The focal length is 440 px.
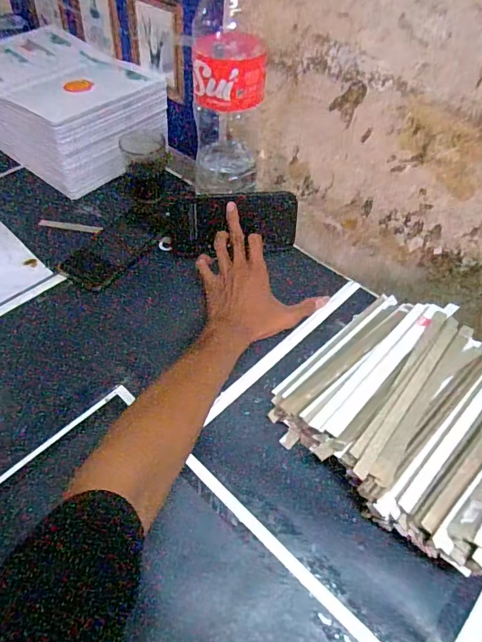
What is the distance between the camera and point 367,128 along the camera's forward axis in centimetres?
54.2

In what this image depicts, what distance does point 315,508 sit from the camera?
411mm

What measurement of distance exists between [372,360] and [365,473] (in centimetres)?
13.0

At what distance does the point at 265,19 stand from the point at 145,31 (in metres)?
0.24

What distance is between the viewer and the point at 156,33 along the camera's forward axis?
0.67 meters

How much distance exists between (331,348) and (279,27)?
392mm

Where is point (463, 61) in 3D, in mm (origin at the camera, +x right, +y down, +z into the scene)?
(217, -253, 443)

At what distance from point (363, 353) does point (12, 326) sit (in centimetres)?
41.5

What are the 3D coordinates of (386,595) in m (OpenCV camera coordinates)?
(0.119, 0.226, 0.368)

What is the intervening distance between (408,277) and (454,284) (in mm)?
59

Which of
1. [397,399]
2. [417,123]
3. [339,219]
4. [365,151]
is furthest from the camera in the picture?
[339,219]

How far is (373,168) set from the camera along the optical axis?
22.27 inches

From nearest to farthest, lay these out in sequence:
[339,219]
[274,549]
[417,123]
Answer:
1. [274,549]
2. [417,123]
3. [339,219]

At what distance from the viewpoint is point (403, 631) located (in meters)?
0.35

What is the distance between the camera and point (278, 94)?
587 mm

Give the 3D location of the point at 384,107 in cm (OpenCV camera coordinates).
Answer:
(16.4, -24.5, 51.6)

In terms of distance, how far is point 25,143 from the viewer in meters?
0.66

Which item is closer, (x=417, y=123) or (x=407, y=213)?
(x=417, y=123)

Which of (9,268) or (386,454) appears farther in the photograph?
(9,268)

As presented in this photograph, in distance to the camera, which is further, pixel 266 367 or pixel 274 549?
pixel 266 367

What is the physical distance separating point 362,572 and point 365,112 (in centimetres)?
48.8

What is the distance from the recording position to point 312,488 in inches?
16.61

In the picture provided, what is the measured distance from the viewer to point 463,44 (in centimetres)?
43.5
